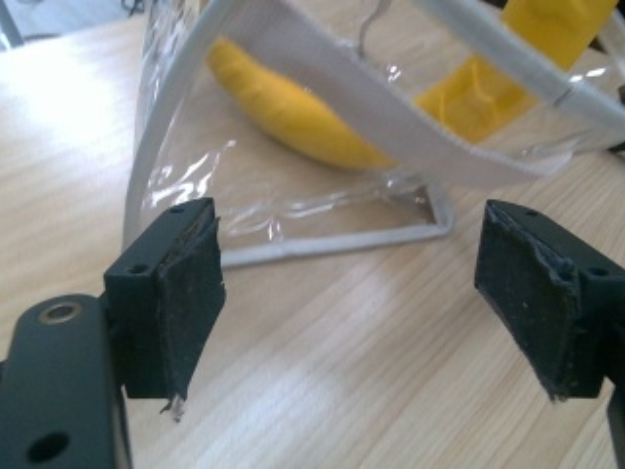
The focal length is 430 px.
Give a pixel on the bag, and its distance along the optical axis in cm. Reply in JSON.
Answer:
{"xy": [299, 200], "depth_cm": 29.1}

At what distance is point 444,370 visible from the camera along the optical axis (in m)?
0.22

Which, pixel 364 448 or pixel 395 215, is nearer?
pixel 364 448

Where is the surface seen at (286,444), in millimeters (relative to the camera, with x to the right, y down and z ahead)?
(-12, 97, 195)

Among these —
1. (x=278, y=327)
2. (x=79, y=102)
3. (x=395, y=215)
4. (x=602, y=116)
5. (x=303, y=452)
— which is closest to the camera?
(x=602, y=116)

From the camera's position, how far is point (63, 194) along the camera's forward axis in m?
0.28

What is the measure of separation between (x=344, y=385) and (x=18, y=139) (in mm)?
293

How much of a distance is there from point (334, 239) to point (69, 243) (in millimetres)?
162

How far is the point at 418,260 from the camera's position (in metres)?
0.27

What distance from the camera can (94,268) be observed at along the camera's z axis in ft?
0.82

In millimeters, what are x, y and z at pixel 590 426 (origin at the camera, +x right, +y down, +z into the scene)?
(140, 97, 208)

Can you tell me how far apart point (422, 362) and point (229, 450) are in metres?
0.11

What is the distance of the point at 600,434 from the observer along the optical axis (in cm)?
20.5

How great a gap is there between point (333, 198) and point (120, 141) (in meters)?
0.17

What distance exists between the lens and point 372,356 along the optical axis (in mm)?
225

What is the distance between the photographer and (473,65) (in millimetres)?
204

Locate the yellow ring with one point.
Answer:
(299, 104)

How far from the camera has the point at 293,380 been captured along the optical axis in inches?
8.43

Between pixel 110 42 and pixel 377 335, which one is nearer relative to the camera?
pixel 377 335
